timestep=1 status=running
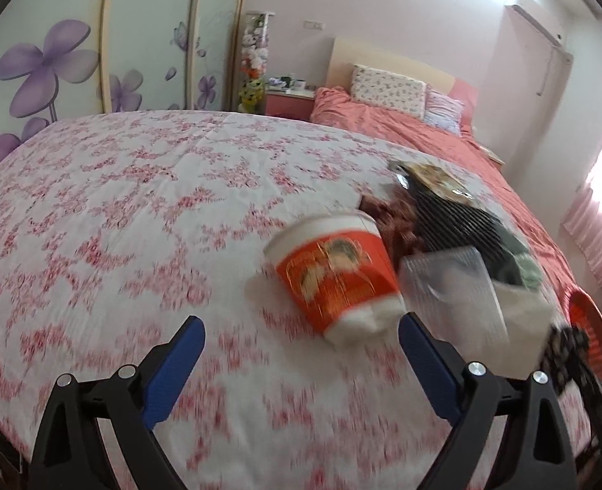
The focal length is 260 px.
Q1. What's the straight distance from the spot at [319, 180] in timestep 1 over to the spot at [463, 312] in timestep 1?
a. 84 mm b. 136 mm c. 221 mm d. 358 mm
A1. c

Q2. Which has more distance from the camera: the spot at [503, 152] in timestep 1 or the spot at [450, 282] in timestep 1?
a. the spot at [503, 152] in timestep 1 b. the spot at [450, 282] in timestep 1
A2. a

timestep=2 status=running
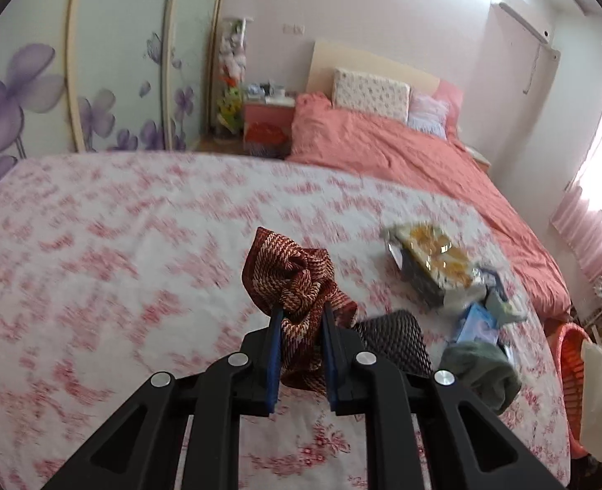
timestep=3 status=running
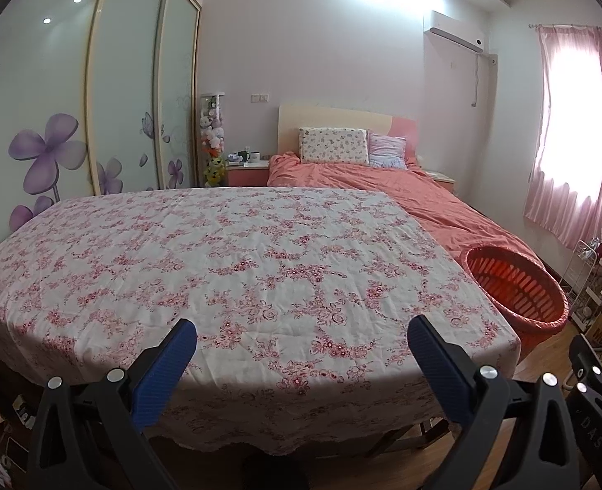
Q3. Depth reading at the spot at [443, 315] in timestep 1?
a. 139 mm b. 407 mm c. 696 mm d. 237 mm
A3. a

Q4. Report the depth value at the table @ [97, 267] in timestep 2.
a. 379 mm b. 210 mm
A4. b

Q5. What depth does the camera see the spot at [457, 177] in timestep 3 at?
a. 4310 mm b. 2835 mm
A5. b

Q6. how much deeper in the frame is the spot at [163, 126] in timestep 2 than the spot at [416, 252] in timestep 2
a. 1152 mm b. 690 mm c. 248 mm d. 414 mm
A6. a

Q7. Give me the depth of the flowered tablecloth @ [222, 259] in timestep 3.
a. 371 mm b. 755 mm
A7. a

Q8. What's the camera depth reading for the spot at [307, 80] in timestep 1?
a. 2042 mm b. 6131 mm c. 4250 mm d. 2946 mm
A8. a

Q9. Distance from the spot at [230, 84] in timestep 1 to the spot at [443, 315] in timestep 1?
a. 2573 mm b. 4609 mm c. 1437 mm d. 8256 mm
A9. a

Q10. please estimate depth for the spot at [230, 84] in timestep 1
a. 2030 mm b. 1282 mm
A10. a

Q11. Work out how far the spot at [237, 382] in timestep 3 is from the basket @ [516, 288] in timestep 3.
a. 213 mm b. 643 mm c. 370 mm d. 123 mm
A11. b

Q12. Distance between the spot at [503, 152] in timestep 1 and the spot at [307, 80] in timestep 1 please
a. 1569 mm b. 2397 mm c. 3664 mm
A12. b

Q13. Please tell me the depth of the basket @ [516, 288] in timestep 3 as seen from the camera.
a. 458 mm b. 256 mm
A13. a

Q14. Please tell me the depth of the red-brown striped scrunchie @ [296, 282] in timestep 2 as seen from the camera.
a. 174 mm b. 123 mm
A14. b

